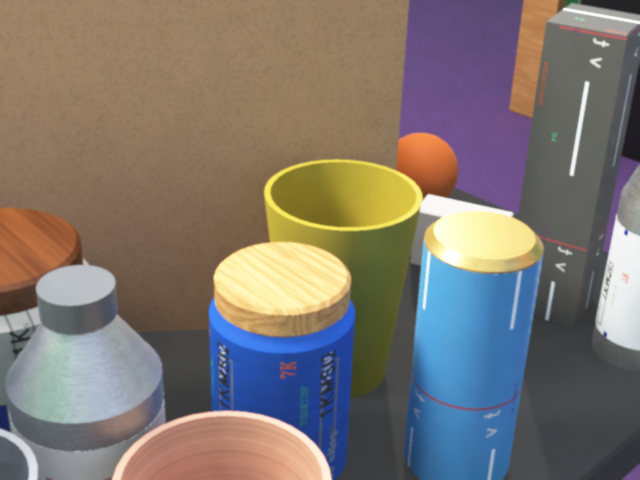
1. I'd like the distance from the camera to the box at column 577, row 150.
The box at column 577, row 150 sits about 22.6 in away.
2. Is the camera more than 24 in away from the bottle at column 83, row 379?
no
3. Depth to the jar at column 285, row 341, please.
Close to 17.3 in.
